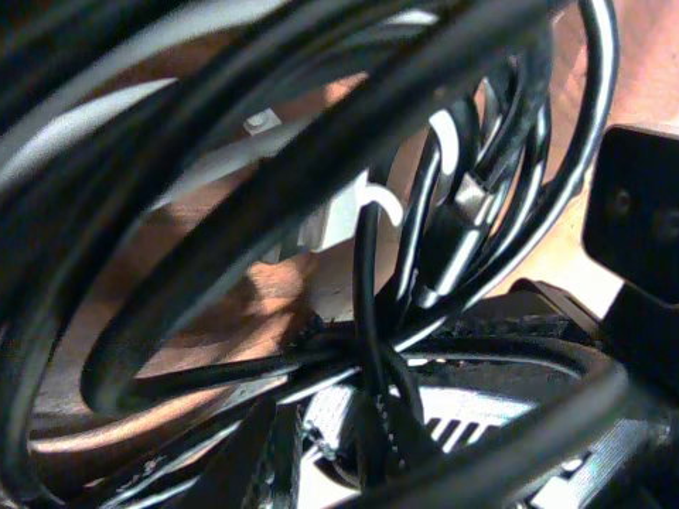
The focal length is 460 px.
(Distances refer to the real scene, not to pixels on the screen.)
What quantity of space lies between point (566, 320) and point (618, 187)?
4.1 cm

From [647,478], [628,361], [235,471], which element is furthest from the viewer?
[628,361]

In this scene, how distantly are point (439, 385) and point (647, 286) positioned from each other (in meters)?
0.063

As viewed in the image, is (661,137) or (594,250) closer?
(661,137)

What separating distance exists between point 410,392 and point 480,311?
0.149ft

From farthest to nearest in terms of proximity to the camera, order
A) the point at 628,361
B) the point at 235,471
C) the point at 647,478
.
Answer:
1. the point at 628,361
2. the point at 647,478
3. the point at 235,471

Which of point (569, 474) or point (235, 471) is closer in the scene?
point (235, 471)

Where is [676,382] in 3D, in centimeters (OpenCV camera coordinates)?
(9.1, 3.4, 12.6)

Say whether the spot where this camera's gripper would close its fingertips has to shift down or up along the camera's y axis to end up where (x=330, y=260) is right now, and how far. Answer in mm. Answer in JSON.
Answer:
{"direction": "up", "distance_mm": 32}

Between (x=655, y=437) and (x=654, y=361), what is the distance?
41 mm

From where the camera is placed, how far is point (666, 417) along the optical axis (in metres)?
0.103

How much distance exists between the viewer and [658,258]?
11.9 centimetres

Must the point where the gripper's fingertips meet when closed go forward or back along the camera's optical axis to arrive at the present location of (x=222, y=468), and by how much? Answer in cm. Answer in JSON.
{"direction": "back", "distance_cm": 3.1}

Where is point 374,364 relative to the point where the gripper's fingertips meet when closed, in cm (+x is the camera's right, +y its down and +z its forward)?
(1.3, -0.8, 1.5)

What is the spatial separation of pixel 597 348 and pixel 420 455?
91 mm

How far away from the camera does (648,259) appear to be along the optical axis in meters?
0.122

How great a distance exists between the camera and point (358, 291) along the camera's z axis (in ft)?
0.374

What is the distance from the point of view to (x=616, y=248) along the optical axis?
0.432ft

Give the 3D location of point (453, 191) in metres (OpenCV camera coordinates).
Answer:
(0.028, -0.016, 0.116)

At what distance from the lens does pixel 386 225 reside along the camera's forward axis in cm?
12.9

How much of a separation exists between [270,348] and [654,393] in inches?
3.71

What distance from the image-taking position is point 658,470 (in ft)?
0.344

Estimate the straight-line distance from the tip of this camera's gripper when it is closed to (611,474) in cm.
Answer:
6.9

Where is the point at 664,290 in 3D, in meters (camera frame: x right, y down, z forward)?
(0.082, 0.009, 0.118)

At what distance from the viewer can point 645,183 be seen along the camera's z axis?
0.399 ft

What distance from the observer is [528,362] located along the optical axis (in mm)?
119

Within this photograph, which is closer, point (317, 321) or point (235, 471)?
point (235, 471)
